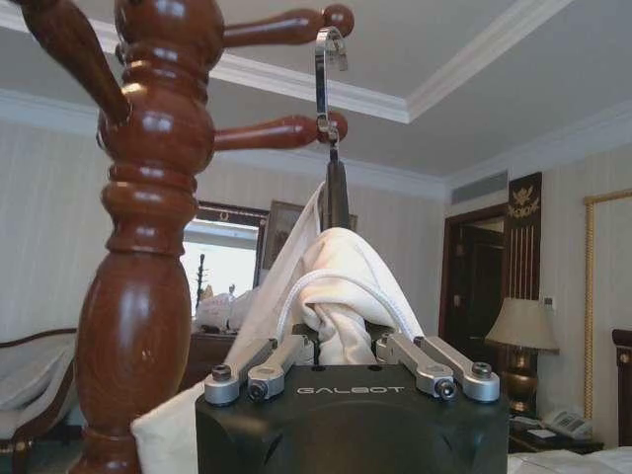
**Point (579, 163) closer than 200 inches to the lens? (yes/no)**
Yes

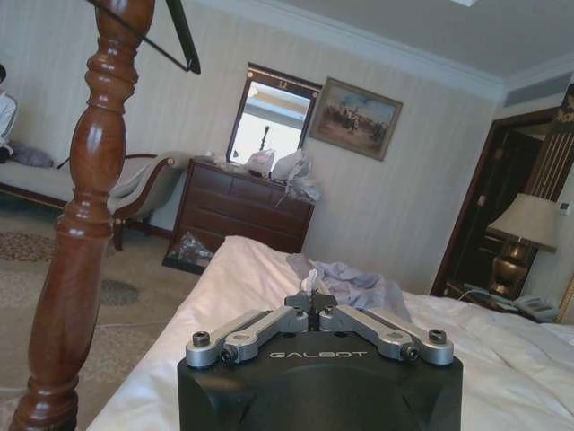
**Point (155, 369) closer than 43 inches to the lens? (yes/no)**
Yes

